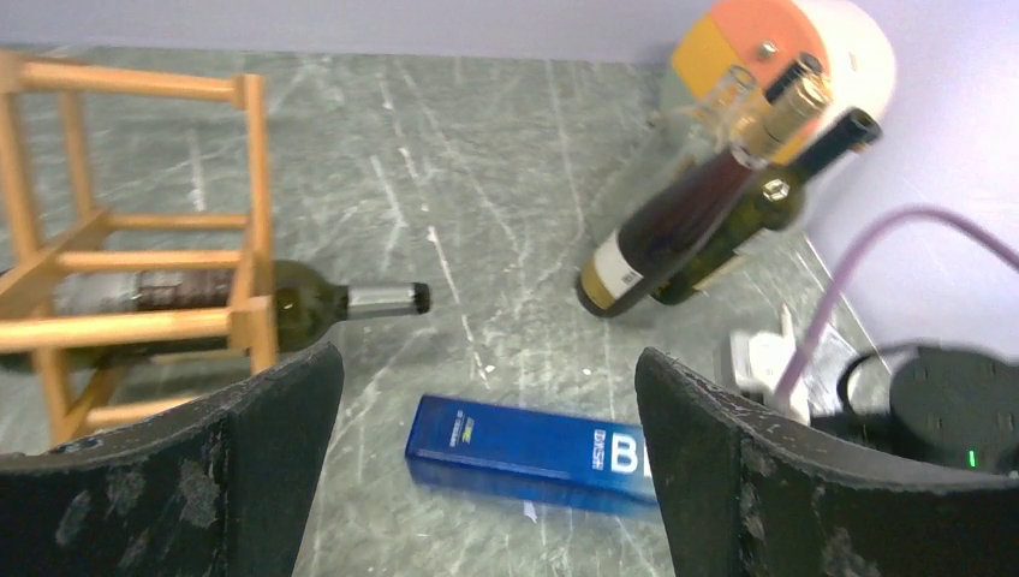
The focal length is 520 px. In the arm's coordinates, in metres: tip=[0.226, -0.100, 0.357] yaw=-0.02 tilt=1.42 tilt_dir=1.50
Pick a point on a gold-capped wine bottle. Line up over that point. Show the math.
Gold-capped wine bottle: at (649, 247)
Spot straight below the gripper: (359, 506)
Offset right in the picture ≈ 0.223 m
Offset up in the picture ≈ 0.229 m
Picture right, in the arm's axes = (cos(yaw), sin(yaw)) = (cos(-0.02), sin(-0.02)) = (1.000, -0.020)
Picture up, in the arm's axes = (-sin(yaw), cos(yaw)) = (0.020, 1.000)
Move = offset right × picture right + offset up × picture up = 0.223 × (1.000, -0.020) + 0.229 × (0.020, 1.000) = (0.228, 0.225) m
New position = tip + move = (0.226, -0.100) + (0.228, 0.225) = (0.454, 0.125) m
Distance to move = √(0.228² + 0.225²) = 0.320 m
Lined up before the move (within 0.02 m)? 0.320 ≥ 0.02, so no
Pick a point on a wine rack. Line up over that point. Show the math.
Wine rack: at (40, 333)
Spot straight below the gripper: (359, 506)
Offset right in the picture ≈ -0.162 m
Offset up in the picture ≈ 0.032 m
Picture right, in the arm's axes = (cos(yaw), sin(yaw)) = (cos(-0.02), sin(-0.02)) = (1.000, -0.020)
Picture up, in the arm's axes = (-sin(yaw), cos(yaw)) = (0.020, 1.000)
Move = offset right × picture right + offset up × picture up = -0.162 × (1.000, -0.020) + 0.032 × (0.020, 1.000) = (-0.161, 0.035) m
New position = tip + move = (0.226, -0.100) + (-0.161, 0.035) = (0.065, -0.065) m
Distance to move = √((-0.161)² + 0.035²) = 0.165 m
Lined up before the move (within 0.02 m)? 0.165 ≥ 0.02, so no
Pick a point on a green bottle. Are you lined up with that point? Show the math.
Green bottle: at (769, 207)
Spot straight below the gripper: (359, 506)
Offset right in the picture ≈ 0.328 m
Offset up in the picture ≈ 0.266 m
Picture right, in the arm's axes = (cos(yaw), sin(yaw)) = (cos(-0.02), sin(-0.02)) = (1.000, -0.020)
Picture up, in the arm's axes = (-sin(yaw), cos(yaw)) = (0.020, 1.000)
Move = offset right × picture right + offset up × picture up = 0.328 × (1.000, -0.020) + 0.266 × (0.020, 1.000) = (0.333, 0.259) m
New position = tip + move = (0.226, -0.100) + (0.333, 0.259) = (0.559, 0.159) m
Distance to move = √(0.333² + 0.259²) = 0.422 m
Lined up (within 0.02 m)? 0.422 ≥ 0.02, so no
